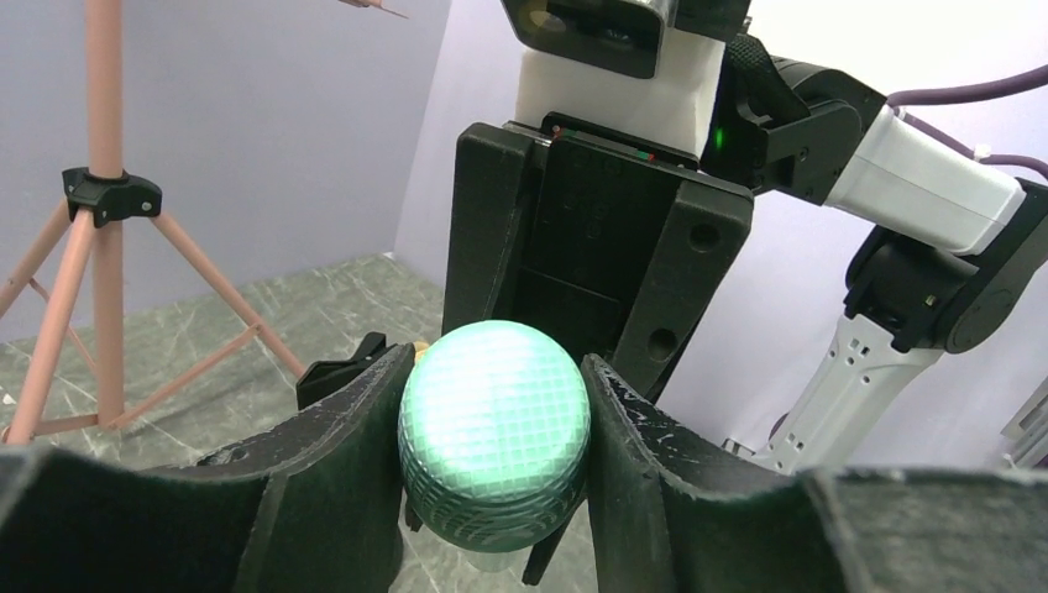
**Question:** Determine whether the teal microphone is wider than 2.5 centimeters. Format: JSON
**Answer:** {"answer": true}

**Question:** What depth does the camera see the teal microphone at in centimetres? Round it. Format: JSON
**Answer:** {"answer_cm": 10}

